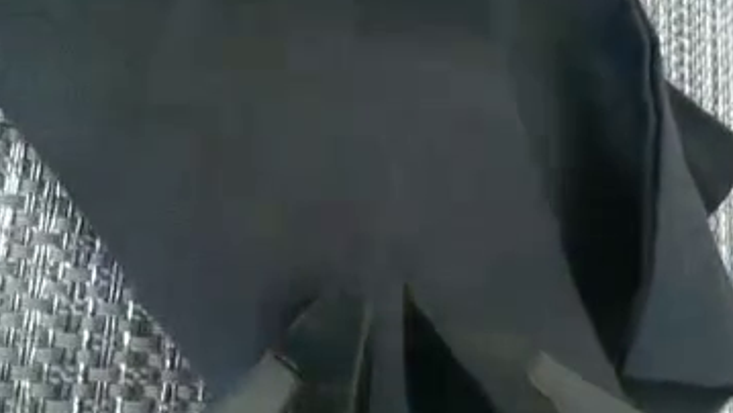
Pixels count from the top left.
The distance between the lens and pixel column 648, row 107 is 6.6 inches.
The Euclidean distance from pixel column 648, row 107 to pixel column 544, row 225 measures 1.8 inches.
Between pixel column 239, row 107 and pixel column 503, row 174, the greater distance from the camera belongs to pixel column 503, row 174.
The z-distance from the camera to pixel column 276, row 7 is 4.9 inches.
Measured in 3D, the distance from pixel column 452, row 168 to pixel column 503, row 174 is 0.5 inches.
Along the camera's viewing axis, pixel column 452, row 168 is 5.5 inches out.
